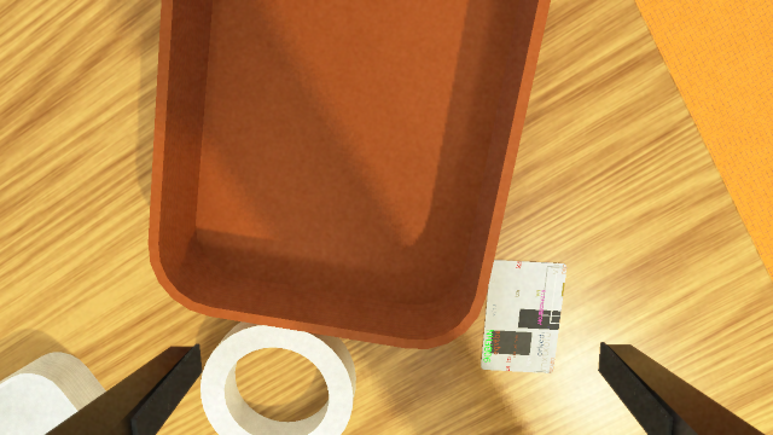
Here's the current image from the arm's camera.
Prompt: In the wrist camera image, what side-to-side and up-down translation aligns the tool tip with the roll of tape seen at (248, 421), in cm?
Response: left 11.1; down 17.2

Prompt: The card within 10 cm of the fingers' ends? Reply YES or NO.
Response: NO

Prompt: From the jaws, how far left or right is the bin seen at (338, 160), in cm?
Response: left 4.0

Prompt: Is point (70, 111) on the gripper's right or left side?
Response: left

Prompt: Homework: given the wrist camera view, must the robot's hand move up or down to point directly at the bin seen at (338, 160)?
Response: up

